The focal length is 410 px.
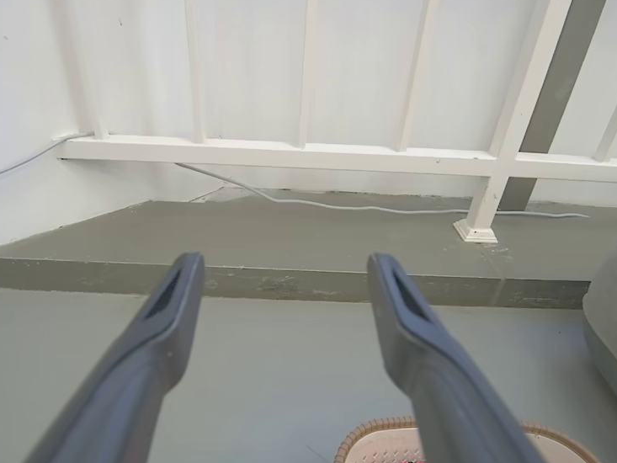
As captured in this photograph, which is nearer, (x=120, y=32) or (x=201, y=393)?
(x=201, y=393)

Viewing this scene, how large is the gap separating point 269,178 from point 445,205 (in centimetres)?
44.0

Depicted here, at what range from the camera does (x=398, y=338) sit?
8.5 centimetres

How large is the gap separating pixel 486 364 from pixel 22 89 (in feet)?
3.01

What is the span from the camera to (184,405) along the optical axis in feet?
1.95

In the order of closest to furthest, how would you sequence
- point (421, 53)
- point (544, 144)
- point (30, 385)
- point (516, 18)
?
1. point (30, 385)
2. point (421, 53)
3. point (516, 18)
4. point (544, 144)

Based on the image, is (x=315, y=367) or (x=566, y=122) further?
(x=566, y=122)

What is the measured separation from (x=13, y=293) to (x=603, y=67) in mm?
1321

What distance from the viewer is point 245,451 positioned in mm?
548

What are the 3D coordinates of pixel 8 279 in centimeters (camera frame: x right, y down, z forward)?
(-58.6, 9.4, 74.3)

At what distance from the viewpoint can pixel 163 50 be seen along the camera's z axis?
82.3 centimetres

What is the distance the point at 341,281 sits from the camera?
78.8 cm

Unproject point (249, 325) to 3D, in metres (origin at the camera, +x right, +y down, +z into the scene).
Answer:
(-0.108, 0.171, 0.741)

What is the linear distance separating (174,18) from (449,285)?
757mm

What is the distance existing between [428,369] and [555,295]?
0.89 metres

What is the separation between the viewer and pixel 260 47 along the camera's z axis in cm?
90.5

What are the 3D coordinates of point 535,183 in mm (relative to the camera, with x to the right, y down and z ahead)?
(566, -119, 1073)

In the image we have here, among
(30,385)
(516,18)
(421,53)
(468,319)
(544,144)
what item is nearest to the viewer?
(30,385)

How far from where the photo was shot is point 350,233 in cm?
89.5

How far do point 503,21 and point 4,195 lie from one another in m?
1.06

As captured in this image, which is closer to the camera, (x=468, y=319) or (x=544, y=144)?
(x=468, y=319)

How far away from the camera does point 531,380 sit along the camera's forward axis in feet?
2.28

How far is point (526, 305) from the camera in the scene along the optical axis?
33.11 inches
